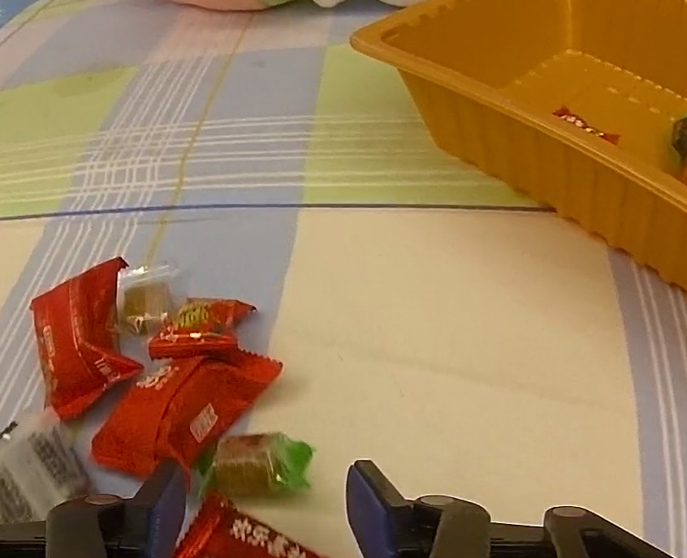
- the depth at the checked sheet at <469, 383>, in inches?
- The depth is 8.9 in.
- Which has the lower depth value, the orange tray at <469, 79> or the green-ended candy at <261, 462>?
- Looks like the green-ended candy.
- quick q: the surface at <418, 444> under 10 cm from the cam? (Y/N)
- N
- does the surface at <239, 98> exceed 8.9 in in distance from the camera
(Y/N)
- Y
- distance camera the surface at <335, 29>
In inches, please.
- Roughly 17.3 in.
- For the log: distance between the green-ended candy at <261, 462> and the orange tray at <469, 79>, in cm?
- roughly 17.4 cm
